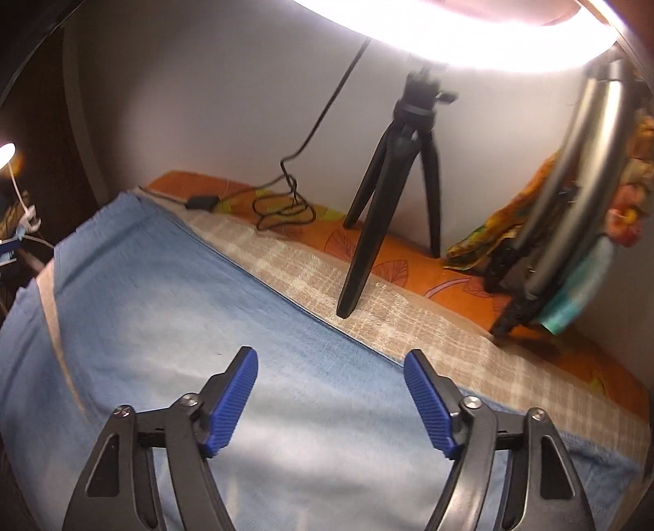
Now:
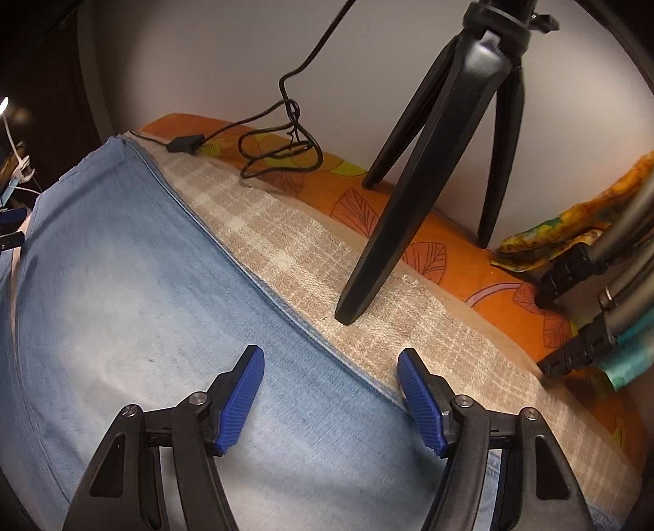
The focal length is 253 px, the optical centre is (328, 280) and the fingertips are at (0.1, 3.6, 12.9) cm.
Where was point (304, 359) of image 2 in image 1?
[322, 336]
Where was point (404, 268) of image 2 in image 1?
[377, 279]
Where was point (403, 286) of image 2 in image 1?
[377, 289]
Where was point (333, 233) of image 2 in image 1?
[328, 263]
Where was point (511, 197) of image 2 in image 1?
[449, 218]
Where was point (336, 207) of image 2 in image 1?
[327, 245]
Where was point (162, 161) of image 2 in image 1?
[185, 218]
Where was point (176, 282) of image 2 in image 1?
[228, 304]
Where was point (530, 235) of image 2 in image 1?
[465, 242]
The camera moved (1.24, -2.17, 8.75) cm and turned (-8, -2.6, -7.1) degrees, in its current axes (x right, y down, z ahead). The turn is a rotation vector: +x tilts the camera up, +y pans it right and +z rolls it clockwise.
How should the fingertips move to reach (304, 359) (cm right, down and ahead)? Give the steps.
In image 1: (322, 336)
Lens distortion: small
With the camera's turn undone = (322, 336) rotated by (8, 2.6, 7.1) degrees = (329, 299)
Disparity in y = 299 − 359 = -60 px
Pixels from centre = 299 − 280 = 19 px
Depth = (focal length × move down − pixels from centre × move ahead) ÷ disparity = (253 × (-2.17) − 19 × 8.75) ÷ (-60) = (-549.01 − 166.25) ÷ (-60) = -715.26 ÷ (-60) = 11.9 cm
Right of the camera = (x − centre x) × depth ÷ focal length = (304 − 328) × 11.9 ÷ 253 = -1.1 cm
Down from the camera = (y − centre y) × depth ÷ focal length = (359 − 280) × 11.9 ÷ 253 = 3.7 cm
From the fingertips = (right, down, depth) − fingertips = (-1.1, 3.7, 11.9) − (0.1, 3.6, 12.9) = (-1.2, 0.1, -1.0) cm
Between the fingers? yes
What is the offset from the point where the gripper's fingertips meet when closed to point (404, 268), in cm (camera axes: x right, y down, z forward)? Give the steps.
In image 1: (377, 279)
Lens distortion: small
With the camera's turn undone = (377, 279) rotated by (8, 2.6, 7.1) degrees = (391, 250)
Disparity in y = 250 − 268 = -18 px
Pixels from centre = 250 − 280 = -30 px
Depth = (focal length × move down − pixels from centre × move ahead) ÷ disparity = (253 × (-2.17) − (-30) × 8.75) ÷ (-18) = (-549.01 − (-262.5)) ÷ (-18) = -286.51 ÷ (-18) = 15.9 cm
Right of the camera = (x − centre x) × depth ÷ focal length = (404 − 328) × 15.9 ÷ 253 = 4.8 cm
Down from the camera = (y − centre y) × depth ÷ focal length = (268 − 280) × 15.9 ÷ 253 = -0.8 cm
From the fingertips = (right, down, depth) − fingertips = (4.8, -0.8, 15.9) − (0.1, 3.6, 12.9) = (4.7, -4.4, 3.0) cm
Between the fingers? no
